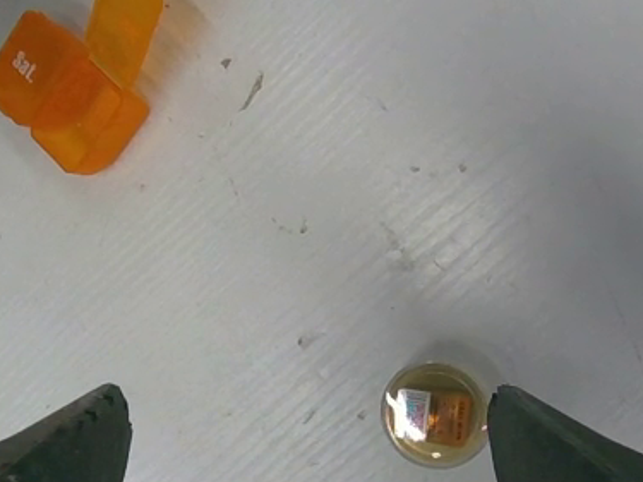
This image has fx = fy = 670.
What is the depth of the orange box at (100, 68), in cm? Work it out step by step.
Real size ≈ 5.4 cm
Edges: (41, 14), (148, 112)
Size in the image = √((148 − 41)² + (112 − 14)²) = 145 px
Distance = focal length × real size / size in the image = 670 × 5.4 / 145 = 25.0 cm
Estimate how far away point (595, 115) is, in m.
0.223
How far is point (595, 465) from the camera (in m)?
0.096
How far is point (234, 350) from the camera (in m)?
0.269
